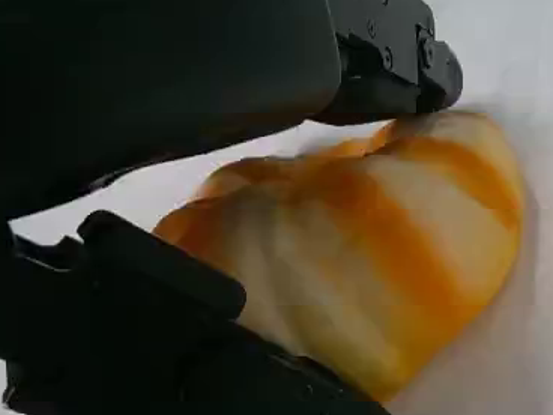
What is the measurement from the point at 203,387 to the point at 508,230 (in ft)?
0.27

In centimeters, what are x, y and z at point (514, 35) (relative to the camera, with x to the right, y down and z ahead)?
(8.5, -6.2, 20.7)

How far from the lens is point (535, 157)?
16.3 centimetres

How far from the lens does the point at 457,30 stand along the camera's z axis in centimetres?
23.2

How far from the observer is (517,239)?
0.14 m

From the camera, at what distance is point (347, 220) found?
0.12 meters

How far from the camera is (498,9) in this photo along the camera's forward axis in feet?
0.74

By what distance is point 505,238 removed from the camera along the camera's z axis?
136mm

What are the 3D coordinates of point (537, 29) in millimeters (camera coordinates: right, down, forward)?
(91, -63, 202)

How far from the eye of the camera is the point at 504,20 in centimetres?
21.8

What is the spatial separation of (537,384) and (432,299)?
29mm

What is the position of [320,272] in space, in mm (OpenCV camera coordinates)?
(9, 13, 121)

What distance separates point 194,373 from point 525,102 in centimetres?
14.0

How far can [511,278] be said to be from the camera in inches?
5.54

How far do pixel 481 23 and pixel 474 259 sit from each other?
130 mm

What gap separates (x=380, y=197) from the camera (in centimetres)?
12.7
